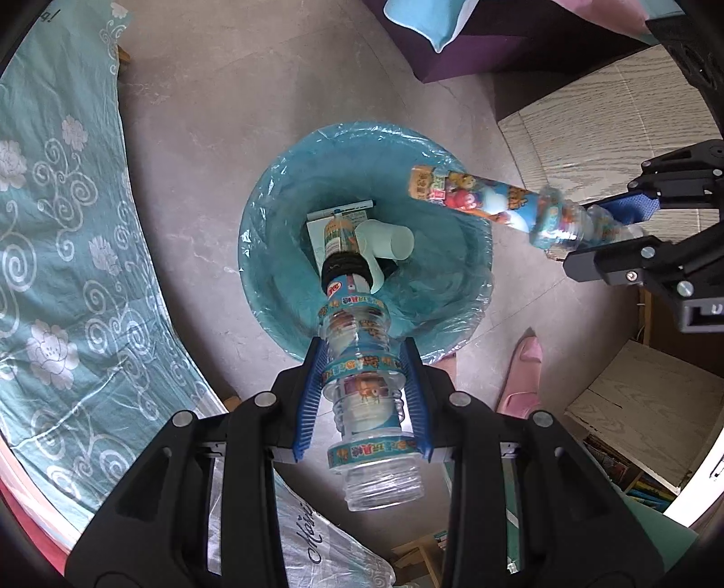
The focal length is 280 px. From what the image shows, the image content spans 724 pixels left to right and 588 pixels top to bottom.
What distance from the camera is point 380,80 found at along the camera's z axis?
0.442 meters

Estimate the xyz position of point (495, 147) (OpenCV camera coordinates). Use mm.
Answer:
(282, -294, 495)

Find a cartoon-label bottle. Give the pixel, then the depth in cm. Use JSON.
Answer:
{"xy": [358, 362], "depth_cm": 9.4}

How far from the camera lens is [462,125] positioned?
47.9 cm

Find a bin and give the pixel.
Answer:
(290, 253)

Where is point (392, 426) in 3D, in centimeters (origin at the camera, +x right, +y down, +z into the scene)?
(0.9, 4.5, 7.9)

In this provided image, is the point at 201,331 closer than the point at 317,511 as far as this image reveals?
Yes

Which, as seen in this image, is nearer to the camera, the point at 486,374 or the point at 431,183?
the point at 431,183

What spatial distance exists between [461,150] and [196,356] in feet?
2.226

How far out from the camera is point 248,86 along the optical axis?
16.04 inches

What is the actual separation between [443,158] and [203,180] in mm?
426

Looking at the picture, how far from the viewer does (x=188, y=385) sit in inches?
12.79

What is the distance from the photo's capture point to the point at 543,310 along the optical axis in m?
0.576

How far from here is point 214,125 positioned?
41.2 centimetres

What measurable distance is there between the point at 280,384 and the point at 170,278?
19.83 inches

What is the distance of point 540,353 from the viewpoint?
56.1 cm

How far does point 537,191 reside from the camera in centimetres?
48.0

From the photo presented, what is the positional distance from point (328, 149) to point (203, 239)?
340 millimetres

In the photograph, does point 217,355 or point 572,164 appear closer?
point 572,164
